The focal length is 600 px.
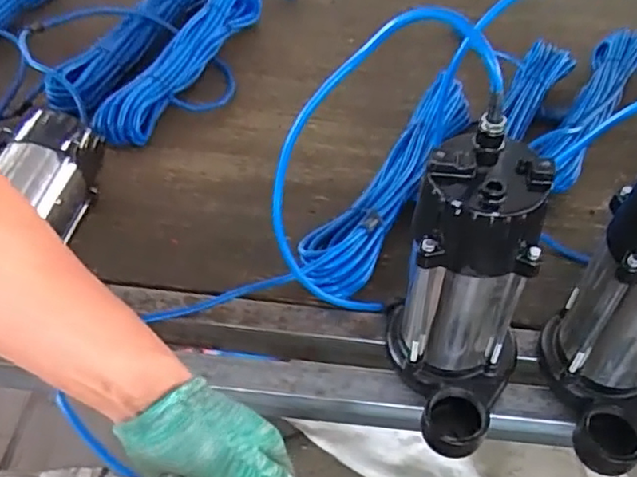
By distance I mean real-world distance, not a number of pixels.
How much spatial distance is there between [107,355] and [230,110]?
0.515m

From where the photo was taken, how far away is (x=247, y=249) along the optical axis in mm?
675

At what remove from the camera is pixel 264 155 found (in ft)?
2.591

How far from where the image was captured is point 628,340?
1.581 ft

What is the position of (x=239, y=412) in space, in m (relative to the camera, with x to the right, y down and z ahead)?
(-0.056, 0.124, 0.419)

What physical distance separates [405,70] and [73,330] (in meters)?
0.704

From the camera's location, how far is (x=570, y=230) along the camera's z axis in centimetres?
69.3

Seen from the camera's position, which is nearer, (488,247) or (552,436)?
(488,247)

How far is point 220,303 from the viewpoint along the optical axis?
62.0 cm

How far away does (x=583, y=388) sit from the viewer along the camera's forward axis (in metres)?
0.512

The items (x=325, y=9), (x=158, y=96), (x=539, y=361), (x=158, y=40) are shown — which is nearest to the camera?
(x=539, y=361)

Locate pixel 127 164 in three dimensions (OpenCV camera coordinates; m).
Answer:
(-0.241, -0.091, 0.791)

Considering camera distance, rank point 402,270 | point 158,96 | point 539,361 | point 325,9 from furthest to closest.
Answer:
1. point 325,9
2. point 158,96
3. point 402,270
4. point 539,361

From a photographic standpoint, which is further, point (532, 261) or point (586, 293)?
point (586, 293)

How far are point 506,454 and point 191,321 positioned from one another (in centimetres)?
83.1

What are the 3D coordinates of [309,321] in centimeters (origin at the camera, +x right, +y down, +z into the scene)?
(-0.9, 8.6, 61.1)

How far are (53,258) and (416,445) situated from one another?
99.1 cm

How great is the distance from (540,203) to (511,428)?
0.837 ft

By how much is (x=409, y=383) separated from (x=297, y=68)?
1.882ft

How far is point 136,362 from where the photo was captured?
0.404 meters

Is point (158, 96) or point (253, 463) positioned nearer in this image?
point (253, 463)

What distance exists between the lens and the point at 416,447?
120.6 cm

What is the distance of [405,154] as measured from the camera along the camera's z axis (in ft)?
2.367
